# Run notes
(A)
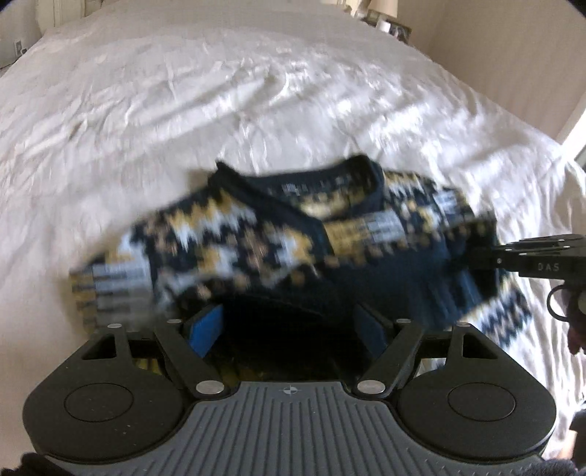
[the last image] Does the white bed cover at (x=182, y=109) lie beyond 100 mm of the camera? yes
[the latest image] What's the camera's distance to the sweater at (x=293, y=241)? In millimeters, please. 221
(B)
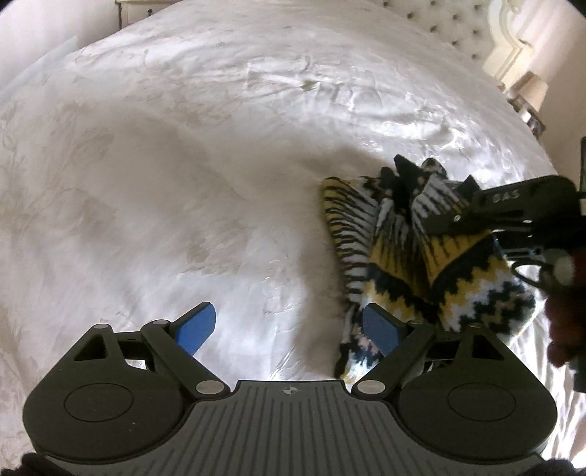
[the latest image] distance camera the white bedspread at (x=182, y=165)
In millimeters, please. 245
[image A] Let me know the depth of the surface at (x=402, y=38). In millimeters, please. 1323
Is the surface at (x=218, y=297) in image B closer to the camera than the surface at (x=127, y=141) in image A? yes
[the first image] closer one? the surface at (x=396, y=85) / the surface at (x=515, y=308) surface at (x=515, y=308)
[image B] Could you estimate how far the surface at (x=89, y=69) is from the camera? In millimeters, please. 261
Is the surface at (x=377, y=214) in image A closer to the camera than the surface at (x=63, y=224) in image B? no
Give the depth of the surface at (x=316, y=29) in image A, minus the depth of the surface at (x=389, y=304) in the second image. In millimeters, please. 512
